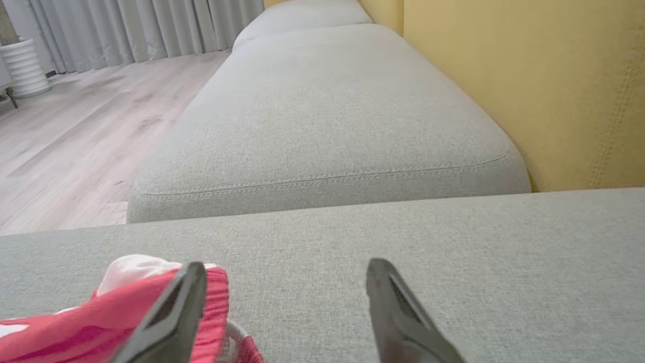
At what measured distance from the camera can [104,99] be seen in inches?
97.36

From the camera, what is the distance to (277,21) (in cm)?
187.0

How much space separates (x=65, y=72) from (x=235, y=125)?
12.304 feet

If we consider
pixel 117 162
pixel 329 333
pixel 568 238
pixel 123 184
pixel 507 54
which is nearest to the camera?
pixel 329 333

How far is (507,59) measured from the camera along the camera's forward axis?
0.655 meters

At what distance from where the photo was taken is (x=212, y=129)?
633 millimetres

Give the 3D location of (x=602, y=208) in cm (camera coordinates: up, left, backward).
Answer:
(-2.3, -22.9, -34.6)

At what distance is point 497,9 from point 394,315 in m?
0.720

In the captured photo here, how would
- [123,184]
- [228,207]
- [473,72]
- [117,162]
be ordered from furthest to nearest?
[117,162]
[123,184]
[473,72]
[228,207]

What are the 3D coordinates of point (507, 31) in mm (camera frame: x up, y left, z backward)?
(219, -273, -654)

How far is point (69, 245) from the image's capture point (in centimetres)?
35.6

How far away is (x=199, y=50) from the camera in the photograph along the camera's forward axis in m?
3.554

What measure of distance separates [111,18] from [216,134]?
347.5 centimetres

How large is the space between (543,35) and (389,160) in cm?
24.9

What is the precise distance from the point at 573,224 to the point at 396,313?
0.960 feet

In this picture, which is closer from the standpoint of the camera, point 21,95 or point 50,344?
point 50,344

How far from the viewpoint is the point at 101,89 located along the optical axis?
273.9 centimetres

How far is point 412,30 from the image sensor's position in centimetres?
131.8

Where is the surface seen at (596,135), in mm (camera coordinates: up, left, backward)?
(49, -303, -480)

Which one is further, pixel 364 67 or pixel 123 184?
pixel 123 184

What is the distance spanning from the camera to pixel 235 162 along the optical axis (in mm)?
547

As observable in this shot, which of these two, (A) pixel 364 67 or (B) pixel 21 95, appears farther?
(B) pixel 21 95

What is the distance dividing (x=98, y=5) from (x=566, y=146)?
151.19 inches
